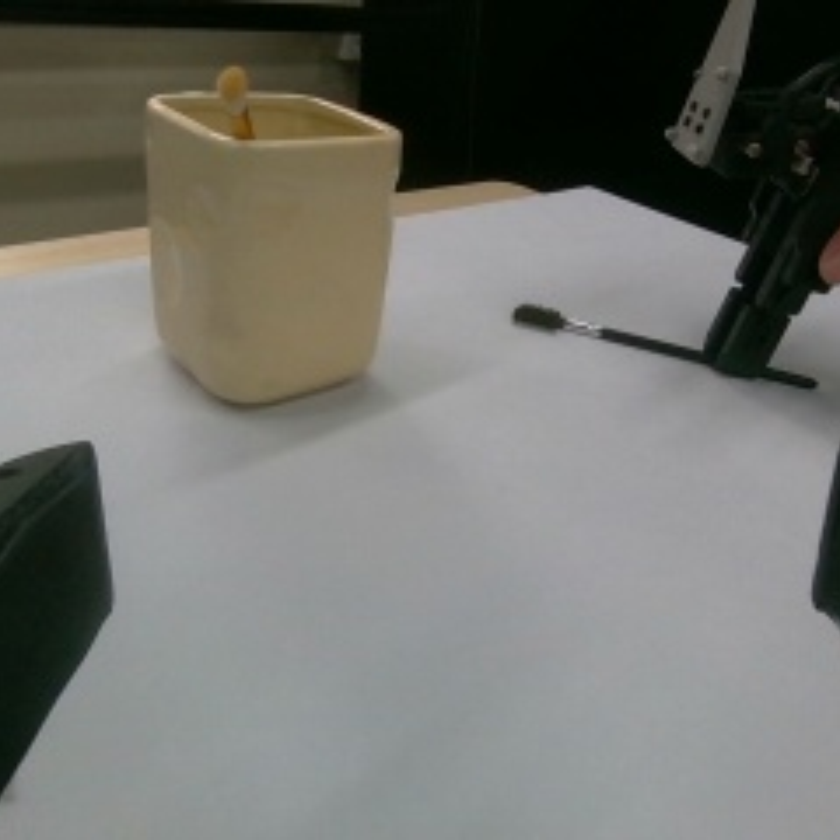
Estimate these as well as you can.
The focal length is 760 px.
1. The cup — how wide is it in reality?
97 mm
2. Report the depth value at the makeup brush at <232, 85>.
240 mm
